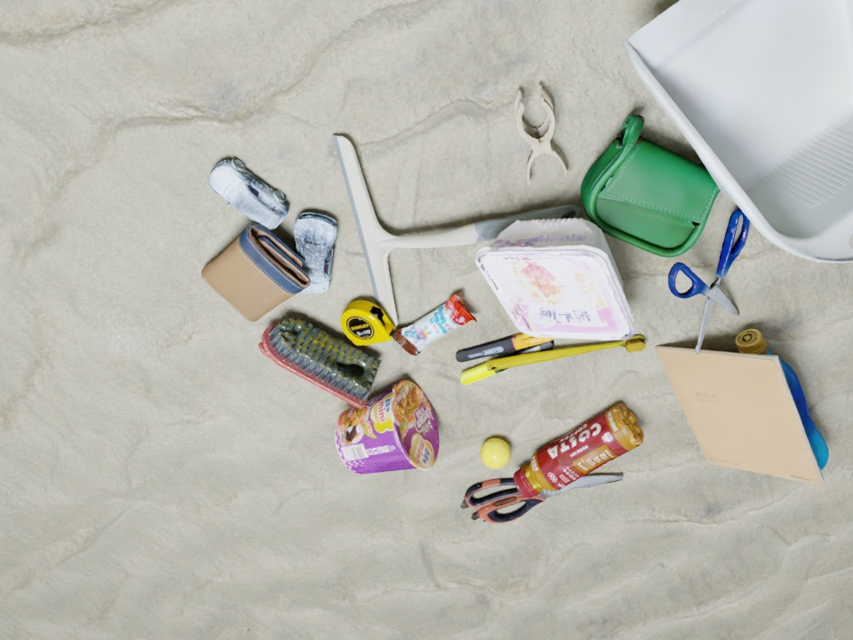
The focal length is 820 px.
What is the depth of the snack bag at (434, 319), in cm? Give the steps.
Edge pixels: (399, 344), (465, 306)
Physical size: about 8.9 cm
Size in pixels = sqrt((465 - 399)^2 + (344 - 306)^2) = 76 px
Depth = focal length * physical size / size in pixels = 820 * 8.9 / 76 = 96.0 cm
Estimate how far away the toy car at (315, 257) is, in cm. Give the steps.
Edge pixels: (318, 210), (307, 294)
Physical size: about 9.3 cm
Size in pixels = sqrt((318 - 307)^2 + (294 - 210)^2) = 85 px
Depth = focal length * physical size / size in pixels = 820 * 9.3 / 85 = 89.7 cm
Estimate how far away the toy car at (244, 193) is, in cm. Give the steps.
Edge pixels: (213, 166), (283, 220)
Physical size: about 9.4 cm
Size in pixels = sqrt((283 - 213)^2 + (220 - 166)^2) = 88 px
Depth = focal length * physical size / size in pixels = 820 * 9.4 / 88 = 87.6 cm
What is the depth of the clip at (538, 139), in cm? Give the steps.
Edge pixels: (544, 85), (565, 175)
Physical size: about 9.2 cm
Size in pixels = sqrt((565 - 544)^2 + (175 - 85)^2) = 92 px
Depth = focal length * physical size / size in pixels = 820 * 9.2 / 92 = 82.0 cm
